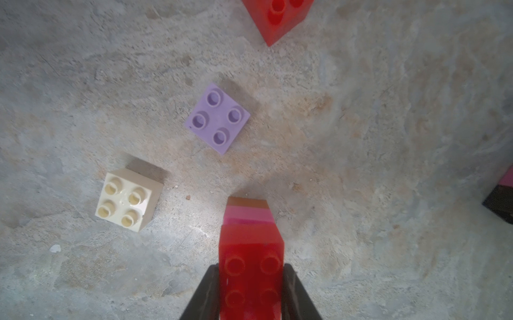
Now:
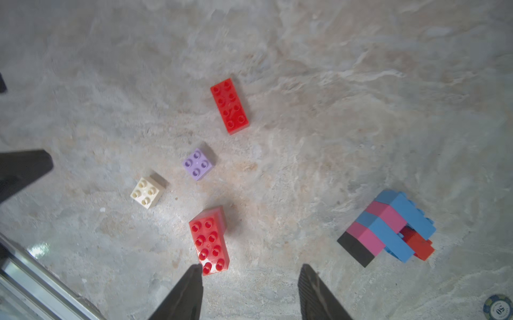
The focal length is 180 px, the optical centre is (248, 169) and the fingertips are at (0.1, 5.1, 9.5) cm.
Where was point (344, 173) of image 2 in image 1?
[496, 79]
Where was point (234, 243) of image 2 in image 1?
[306, 250]
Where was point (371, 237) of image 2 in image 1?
out of view
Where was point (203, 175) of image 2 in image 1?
[234, 139]
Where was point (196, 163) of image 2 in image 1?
[216, 117]
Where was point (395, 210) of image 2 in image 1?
out of view
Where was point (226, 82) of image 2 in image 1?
out of view
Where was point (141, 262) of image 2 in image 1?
[153, 315]
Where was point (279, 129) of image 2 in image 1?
[368, 12]
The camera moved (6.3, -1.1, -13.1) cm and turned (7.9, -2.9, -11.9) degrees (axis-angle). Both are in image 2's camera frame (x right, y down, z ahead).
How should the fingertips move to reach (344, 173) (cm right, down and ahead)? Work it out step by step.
Same point in image 1: (496, 79)
Lens distortion: small
Without the rotation = (496, 79) rotated by (-7.9, 2.9, 11.9) degrees = (525, 157)
Shift in x = 525 - 344 = 181 px
Pixels from centre = 525 - 248 = 277 px
Depth = (focal length * move right - pixels from centre * move ahead) / shift = (180 * 6.3 - 277 * (-13.1)) / 181 = (1134 - (-3628.7)) / 181 = 4762.7 / 181 = 26.3 cm
Right of the camera = (x - centre x) * depth / focal length = (344 - 248) * 26.3 / 180 = 14.0 cm
Down from the camera = (y - centre y) * depth / focal length = (173 - 169) * 26.3 / 180 = 0.6 cm
Offset = (right, down, depth) - fingertips = (14.0, 0.6, 26.3) - (0.1, 5.1, 9.5) = (13.9, -4.5, 16.8) cm
Between the fingers? no
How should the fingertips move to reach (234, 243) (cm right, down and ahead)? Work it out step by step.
Same point in image 1: (306, 250)
Lens distortion: small
Without the rotation = (306, 250) rotated by (-7.9, 2.9, 11.9) degrees = (299, 296)
Shift in x = 299 - 234 = 65 px
Pixels from centre = 299 - 248 = 51 px
Depth = (focal length * move right - pixels from centre * move ahead) / shift = (180 * 6.3 - 51 * (-13.1)) / 65 = (1134 - (-668.1)) / 65 = 1802.1 / 65 = 27.7 cm
Right of the camera ≈ -2.2 cm
Down from the camera ≈ 10.7 cm
Offset = (right, down, depth) - fingertips = (-2.2, 10.7, 27.7) - (0.1, 5.1, 9.5) = (-2.3, 5.6, 18.2) cm
Between the fingers? no
